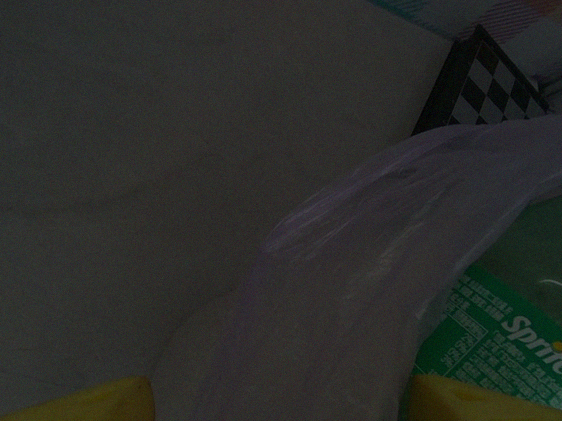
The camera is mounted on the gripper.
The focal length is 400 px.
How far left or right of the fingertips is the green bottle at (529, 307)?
Right: 0.06m.
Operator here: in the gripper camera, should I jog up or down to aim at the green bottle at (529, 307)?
Up.
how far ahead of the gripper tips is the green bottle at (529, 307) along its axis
0.01m.
